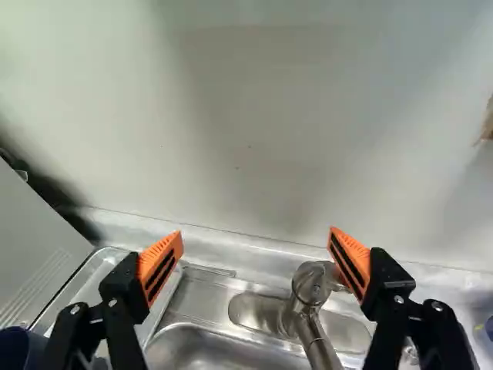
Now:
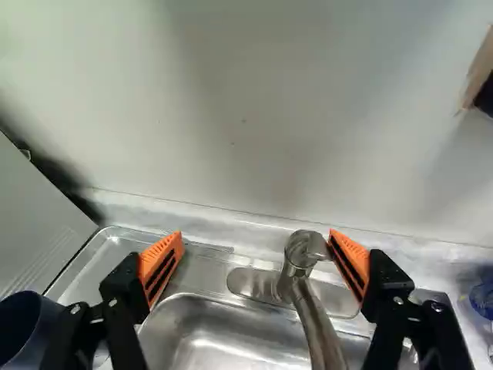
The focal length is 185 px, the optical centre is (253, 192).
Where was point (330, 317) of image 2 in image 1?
[337, 352]
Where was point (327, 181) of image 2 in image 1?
[336, 207]
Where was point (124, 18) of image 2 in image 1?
[128, 43]
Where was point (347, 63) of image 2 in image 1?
[359, 92]
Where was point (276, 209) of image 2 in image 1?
[281, 233]
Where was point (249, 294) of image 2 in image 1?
[252, 325]
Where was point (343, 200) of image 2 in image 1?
[353, 226]
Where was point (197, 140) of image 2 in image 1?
[200, 164]
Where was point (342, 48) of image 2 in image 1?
[355, 77]
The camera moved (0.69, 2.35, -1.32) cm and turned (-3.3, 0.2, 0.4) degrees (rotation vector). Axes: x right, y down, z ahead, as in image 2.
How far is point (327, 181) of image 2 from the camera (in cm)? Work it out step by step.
Same point in image 1: (336, 207)
Lens distortion: small
Without the rotation = (336, 207) rotated by (3.3, -0.2, -0.4) degrees = (335, 196)
Disparity in y = 196 − 181 = 15 px
Pixels from centre = 196 − 192 = 4 px
Depth = (focal length × move down − pixels from centre × move ahead) / disparity = (185 × 2.35 − 4 × (-1.32)) / 15 = (434.75 − (-5.28)) / 15 = 440.03 / 15 = 29.3 cm
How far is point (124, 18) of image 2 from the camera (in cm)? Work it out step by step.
Same point in image 1: (128, 43)
Lens distortion: too large to triangulate
Depth by eye ≈ 19.3 cm
